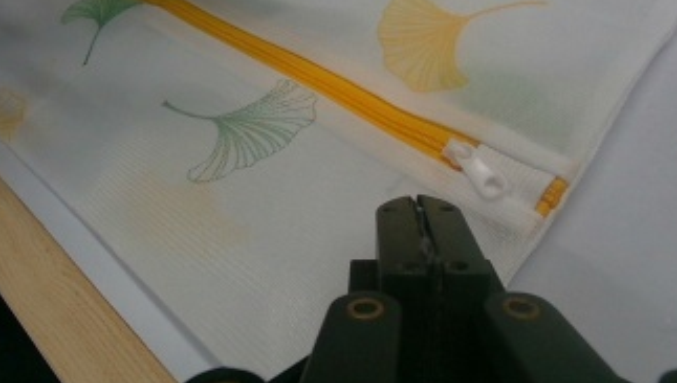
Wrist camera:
(1) Tell which is farther away: the spot at (265, 354) or the spot at (223, 78).
A. the spot at (265, 354)
B. the spot at (223, 78)
Solution: B. the spot at (223, 78)
(2) Please report the distance between the lens and the spot at (198, 241).
A. 0.16m
B. 0.27m
Solution: A. 0.16m
(3) distance camera the spot at (162, 222)
A. 0.28m
B. 0.16m
Solution: B. 0.16m
(4) Not the pixel distance, the real one: how far is the spot at (223, 78) from the spot at (432, 116)?
A. 0.09m
B. 0.06m
Solution: A. 0.09m
(5) Check if the spot at (135, 134) is closer to camera than the spot at (432, 116).
A. Yes
B. No
Solution: B. No
(6) What's the range from the camera to the spot at (646, 38)?
A. 0.07m
B. 0.02m
C. 0.15m
D. 0.03m
Solution: C. 0.15m
